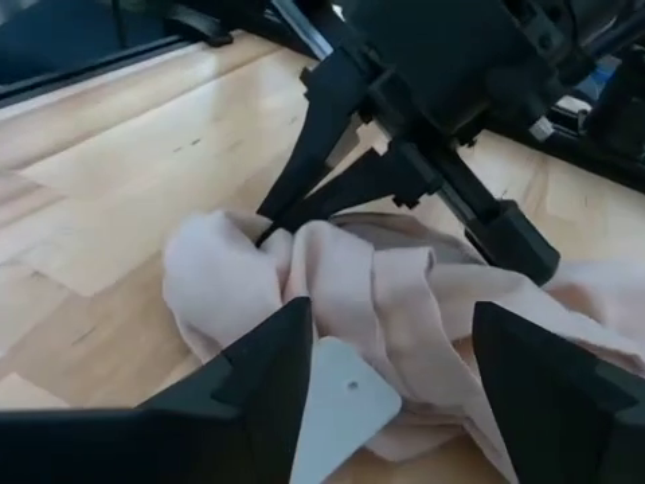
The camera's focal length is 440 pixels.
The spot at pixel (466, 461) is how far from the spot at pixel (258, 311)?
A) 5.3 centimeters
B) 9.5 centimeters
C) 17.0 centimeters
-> B)
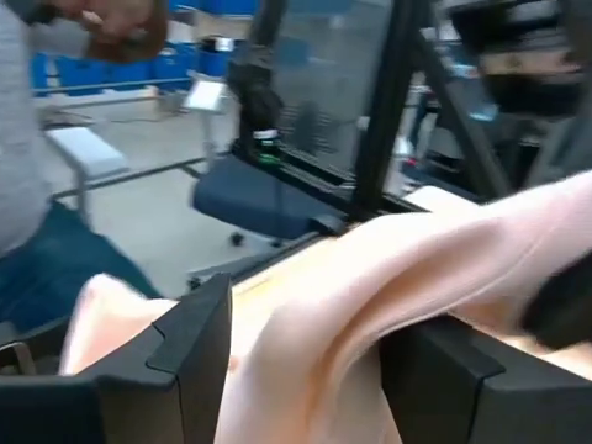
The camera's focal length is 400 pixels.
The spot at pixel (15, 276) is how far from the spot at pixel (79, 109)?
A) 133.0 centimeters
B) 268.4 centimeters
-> B)
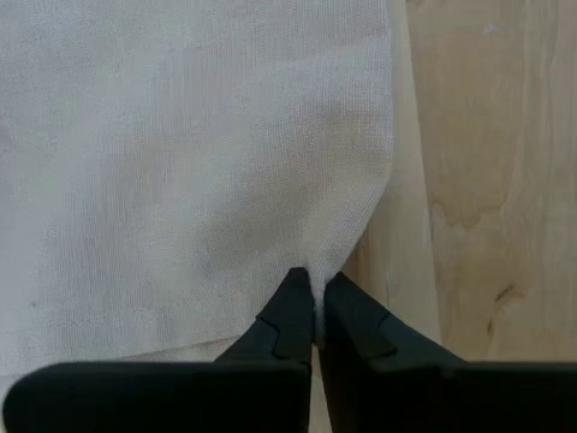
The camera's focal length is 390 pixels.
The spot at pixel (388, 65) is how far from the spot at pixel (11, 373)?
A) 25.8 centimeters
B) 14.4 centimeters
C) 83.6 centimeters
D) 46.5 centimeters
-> B)
